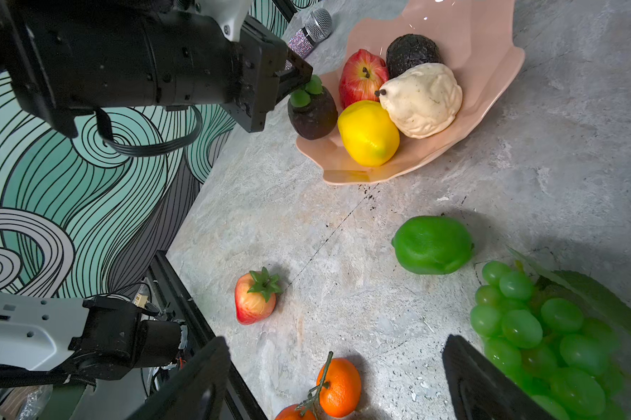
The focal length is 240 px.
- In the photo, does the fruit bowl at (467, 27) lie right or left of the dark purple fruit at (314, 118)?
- right
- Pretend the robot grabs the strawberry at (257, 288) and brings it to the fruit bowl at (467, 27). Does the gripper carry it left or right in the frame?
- right
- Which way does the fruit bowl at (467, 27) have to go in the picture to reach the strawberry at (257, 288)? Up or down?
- down
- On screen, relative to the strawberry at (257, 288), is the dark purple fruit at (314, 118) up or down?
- up
